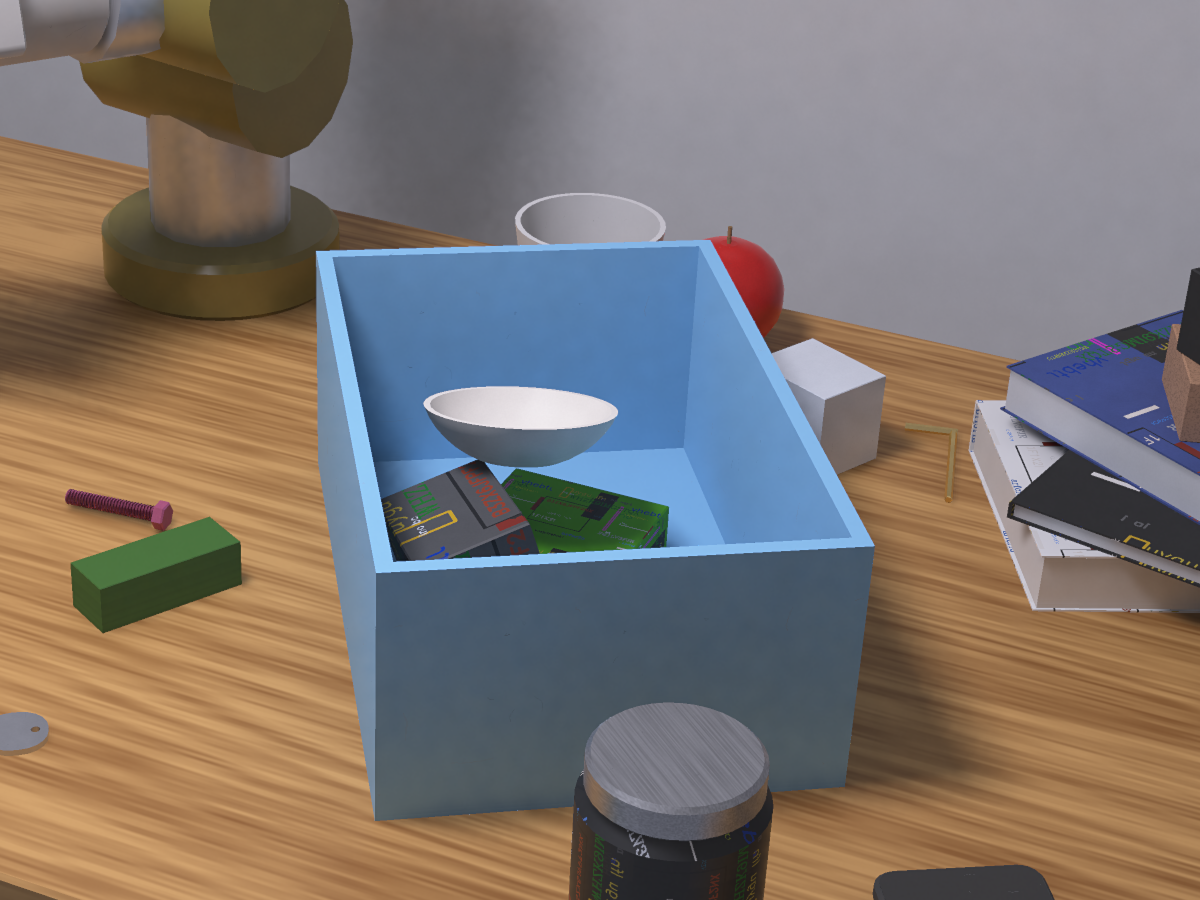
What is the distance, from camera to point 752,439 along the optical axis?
1102mm

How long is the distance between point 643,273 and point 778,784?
31.0 centimetres

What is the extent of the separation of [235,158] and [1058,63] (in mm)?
554

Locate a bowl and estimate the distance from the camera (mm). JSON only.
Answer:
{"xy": [520, 414], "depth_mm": 1130}

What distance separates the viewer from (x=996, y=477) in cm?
121.4

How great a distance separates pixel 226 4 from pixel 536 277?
203 millimetres

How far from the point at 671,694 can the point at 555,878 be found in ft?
0.289

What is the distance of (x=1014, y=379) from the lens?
3.975 ft

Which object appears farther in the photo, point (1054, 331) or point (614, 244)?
point (1054, 331)

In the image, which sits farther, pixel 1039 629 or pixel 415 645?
pixel 1039 629

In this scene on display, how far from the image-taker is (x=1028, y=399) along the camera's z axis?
1.207 m

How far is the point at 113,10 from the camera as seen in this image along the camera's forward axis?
1.151 metres

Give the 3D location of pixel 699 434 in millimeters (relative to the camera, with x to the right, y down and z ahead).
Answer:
(51, -8, 1211)

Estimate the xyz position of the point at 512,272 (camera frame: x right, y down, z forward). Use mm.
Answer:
(-44, -89, 1181)

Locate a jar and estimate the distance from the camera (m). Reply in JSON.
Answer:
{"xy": [671, 808], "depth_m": 0.816}

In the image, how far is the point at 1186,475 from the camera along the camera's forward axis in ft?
3.708

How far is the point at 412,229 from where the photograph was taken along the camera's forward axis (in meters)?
1.487

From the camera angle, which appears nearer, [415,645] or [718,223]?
[415,645]

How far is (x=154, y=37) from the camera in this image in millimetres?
1176
